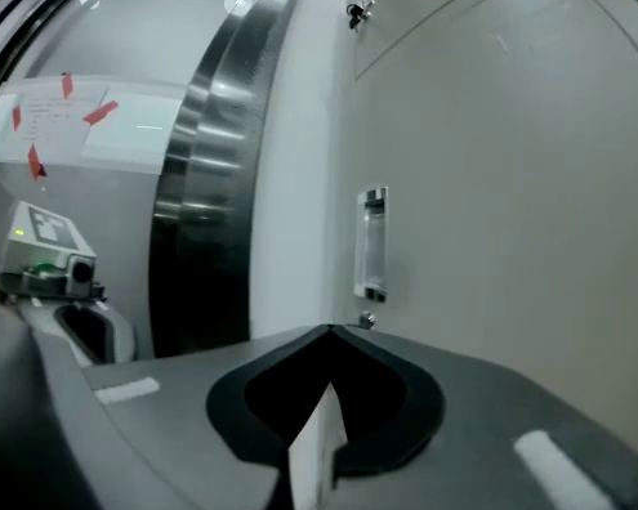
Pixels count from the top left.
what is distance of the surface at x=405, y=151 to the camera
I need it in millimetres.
142 millimetres
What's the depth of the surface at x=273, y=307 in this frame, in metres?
0.236 metres
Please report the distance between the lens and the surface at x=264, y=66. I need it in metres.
0.194 metres
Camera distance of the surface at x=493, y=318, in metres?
0.086 metres
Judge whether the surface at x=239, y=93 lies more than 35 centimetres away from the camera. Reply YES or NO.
NO
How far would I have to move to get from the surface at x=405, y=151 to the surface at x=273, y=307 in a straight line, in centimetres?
22.0 centimetres
